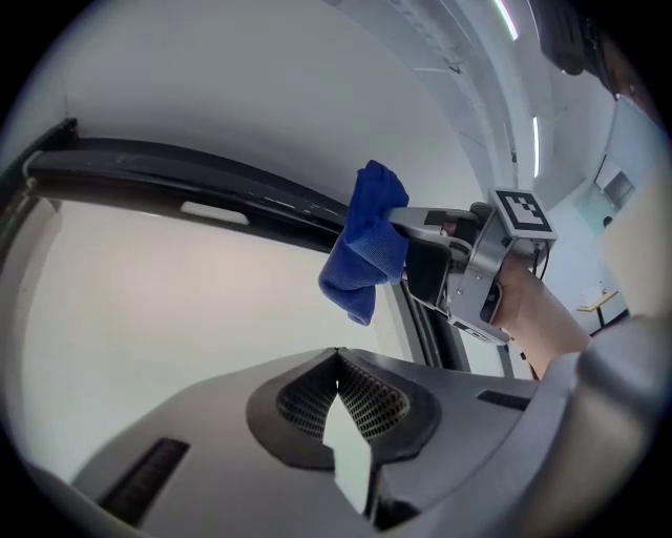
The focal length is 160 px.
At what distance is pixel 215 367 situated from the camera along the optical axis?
18.0 centimetres

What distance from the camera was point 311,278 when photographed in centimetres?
31.8

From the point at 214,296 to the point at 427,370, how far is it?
11.79 inches

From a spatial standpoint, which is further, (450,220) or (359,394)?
(450,220)

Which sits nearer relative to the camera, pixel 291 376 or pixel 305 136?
pixel 291 376

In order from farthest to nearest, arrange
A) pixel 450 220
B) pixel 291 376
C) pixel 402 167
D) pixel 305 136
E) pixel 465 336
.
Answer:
pixel 465 336, pixel 402 167, pixel 305 136, pixel 450 220, pixel 291 376

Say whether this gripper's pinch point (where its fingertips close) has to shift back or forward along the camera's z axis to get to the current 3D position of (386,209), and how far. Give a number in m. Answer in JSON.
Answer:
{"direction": "forward", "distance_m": 0.059}

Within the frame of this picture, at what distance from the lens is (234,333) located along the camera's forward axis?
21.5 cm

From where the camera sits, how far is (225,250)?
272 millimetres

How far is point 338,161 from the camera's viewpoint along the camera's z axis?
0.938 feet

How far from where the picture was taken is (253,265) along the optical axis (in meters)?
0.28

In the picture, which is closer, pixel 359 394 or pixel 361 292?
pixel 359 394

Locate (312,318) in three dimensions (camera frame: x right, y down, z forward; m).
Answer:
(-0.045, 0.088, 0.278)

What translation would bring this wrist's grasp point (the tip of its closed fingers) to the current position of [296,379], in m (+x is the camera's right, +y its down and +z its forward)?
(-0.027, -0.002, -0.045)

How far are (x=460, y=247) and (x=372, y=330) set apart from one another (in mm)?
245

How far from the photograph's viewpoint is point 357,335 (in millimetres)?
298

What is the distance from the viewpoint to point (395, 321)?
0.35 m

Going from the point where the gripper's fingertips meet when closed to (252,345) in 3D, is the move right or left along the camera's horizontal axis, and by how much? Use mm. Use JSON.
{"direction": "left", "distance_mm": 140}

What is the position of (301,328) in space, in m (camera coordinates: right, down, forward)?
(-0.061, 0.101, 0.262)

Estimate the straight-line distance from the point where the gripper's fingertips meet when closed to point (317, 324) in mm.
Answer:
179

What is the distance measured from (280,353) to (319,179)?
0.35 m

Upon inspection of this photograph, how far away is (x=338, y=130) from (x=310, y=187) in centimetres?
13.6

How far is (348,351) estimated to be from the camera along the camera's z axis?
9.8 cm

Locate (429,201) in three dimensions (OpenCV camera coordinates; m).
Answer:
(0.262, -0.195, 0.390)

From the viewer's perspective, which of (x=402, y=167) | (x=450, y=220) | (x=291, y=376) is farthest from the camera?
(x=402, y=167)

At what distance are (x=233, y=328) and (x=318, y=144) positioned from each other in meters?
0.36

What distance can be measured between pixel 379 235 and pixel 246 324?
23.8 centimetres
